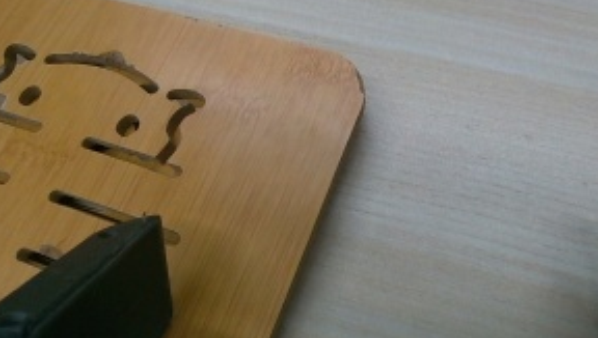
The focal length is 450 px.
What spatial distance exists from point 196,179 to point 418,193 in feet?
0.179

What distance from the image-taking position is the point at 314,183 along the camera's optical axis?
10.8 centimetres

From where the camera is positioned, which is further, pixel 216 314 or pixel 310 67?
pixel 310 67

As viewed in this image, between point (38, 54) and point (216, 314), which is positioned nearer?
point (216, 314)

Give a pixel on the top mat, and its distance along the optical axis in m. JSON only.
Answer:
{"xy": [167, 137], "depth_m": 0.119}

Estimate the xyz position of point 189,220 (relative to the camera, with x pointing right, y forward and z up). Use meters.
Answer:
(-0.025, 0.109, -0.012)

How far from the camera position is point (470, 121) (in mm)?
116

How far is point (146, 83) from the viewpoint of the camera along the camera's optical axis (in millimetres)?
128

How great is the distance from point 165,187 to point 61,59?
5.6 cm

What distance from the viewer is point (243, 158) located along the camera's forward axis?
0.113 metres

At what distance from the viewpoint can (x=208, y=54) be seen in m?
0.127

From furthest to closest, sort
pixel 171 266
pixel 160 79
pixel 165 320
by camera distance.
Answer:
pixel 160 79 > pixel 171 266 > pixel 165 320

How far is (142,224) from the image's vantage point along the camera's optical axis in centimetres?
7.7

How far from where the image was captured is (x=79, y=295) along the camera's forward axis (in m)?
0.059

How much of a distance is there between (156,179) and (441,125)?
73 mm

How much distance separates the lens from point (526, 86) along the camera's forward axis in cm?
11.7

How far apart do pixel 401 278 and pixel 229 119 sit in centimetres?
5.8

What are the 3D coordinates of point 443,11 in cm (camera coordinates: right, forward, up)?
(4.3, 13.2, 4.6)
